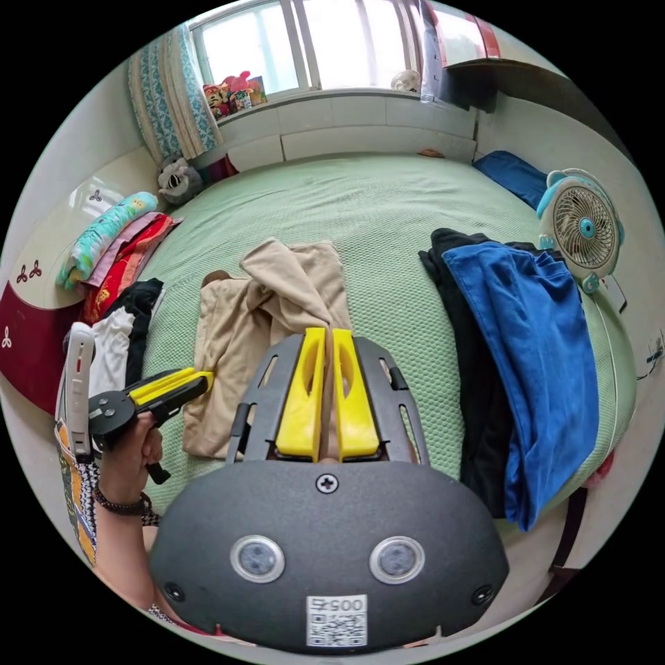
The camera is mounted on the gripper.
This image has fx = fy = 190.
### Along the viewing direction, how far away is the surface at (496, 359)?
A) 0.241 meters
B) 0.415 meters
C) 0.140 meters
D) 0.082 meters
C

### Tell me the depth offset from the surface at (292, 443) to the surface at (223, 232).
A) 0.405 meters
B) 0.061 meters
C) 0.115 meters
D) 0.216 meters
A

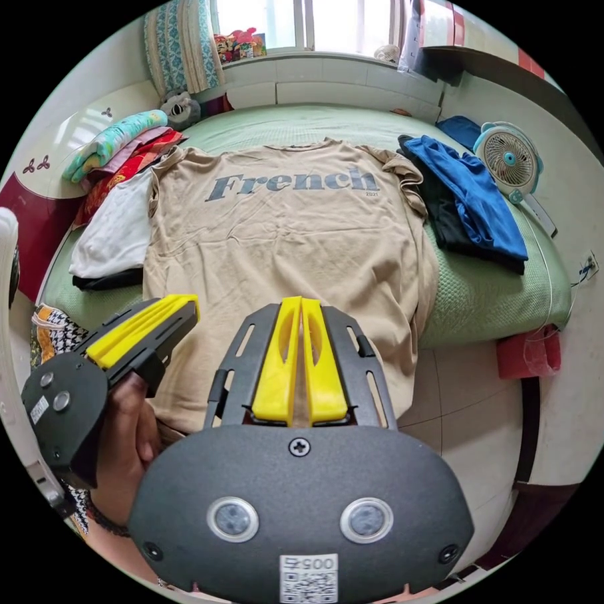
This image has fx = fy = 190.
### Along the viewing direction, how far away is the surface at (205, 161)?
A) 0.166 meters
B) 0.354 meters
B

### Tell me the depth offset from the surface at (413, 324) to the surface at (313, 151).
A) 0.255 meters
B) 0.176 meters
B

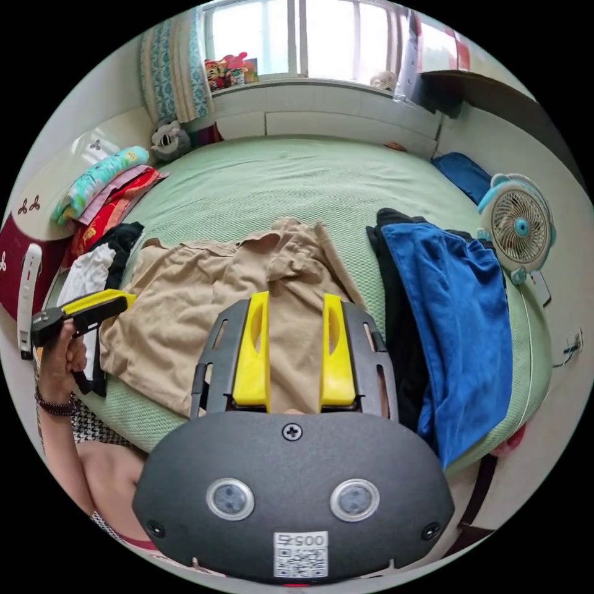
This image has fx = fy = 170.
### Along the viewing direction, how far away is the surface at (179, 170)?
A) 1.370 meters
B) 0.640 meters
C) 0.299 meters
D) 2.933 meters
B

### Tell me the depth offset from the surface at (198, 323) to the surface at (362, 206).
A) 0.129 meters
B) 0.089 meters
A

